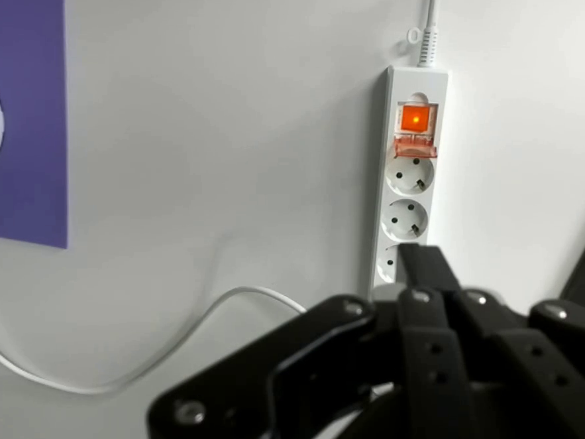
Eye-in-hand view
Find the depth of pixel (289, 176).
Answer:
about 454 mm
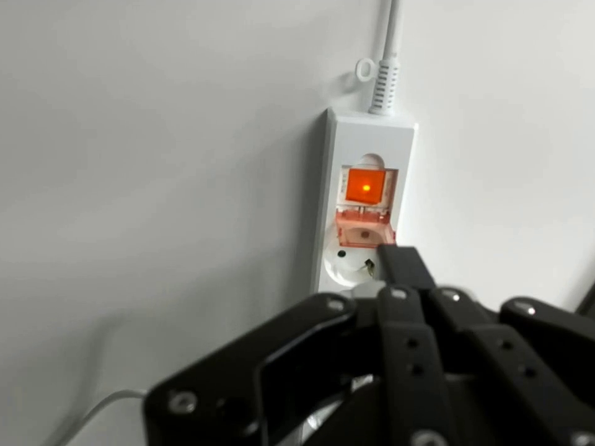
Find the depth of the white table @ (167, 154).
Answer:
about 290 mm
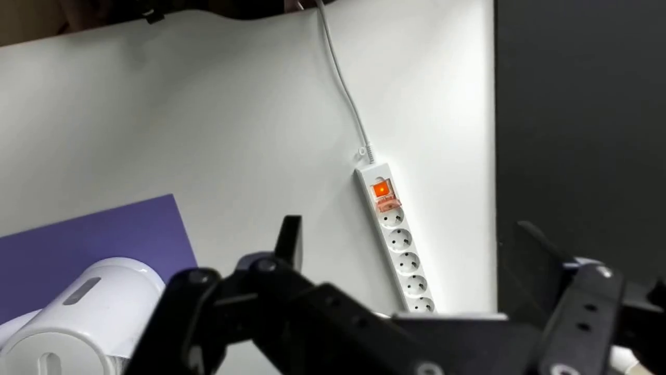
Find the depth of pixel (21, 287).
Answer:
about 564 mm
